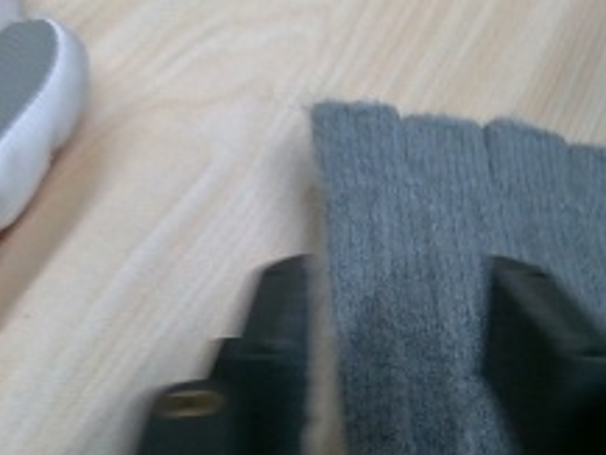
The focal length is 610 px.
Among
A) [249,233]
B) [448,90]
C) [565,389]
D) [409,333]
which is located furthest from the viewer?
[448,90]

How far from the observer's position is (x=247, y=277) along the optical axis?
0.155 m

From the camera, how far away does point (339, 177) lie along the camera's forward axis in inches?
6.55

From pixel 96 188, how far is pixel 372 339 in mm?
83

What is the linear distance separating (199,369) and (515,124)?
119 millimetres

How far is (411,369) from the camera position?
0.427 ft

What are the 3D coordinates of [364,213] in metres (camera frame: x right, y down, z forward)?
(0.017, -0.004, 0.164)

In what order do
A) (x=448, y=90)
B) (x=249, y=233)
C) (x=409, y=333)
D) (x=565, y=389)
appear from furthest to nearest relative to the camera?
(x=448, y=90)
(x=249, y=233)
(x=409, y=333)
(x=565, y=389)

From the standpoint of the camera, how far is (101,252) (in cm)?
15.5

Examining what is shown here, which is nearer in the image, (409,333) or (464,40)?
(409,333)

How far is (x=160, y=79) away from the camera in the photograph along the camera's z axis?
0.185 metres

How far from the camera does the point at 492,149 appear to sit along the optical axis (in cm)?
18.0

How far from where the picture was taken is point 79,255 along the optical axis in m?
0.155

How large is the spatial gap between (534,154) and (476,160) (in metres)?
0.019

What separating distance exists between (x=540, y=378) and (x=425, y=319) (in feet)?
0.209

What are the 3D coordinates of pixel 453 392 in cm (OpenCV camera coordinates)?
(3.2, 3.5, 12.5)

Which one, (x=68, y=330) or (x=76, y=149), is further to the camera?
(x=76, y=149)

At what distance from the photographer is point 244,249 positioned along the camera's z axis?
0.159 metres

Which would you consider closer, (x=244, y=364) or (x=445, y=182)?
(x=244, y=364)

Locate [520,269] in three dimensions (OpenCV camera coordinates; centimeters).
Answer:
(3.6, 0.7, 9.7)

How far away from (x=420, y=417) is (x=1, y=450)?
0.293 ft

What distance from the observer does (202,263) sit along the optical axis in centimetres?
15.6
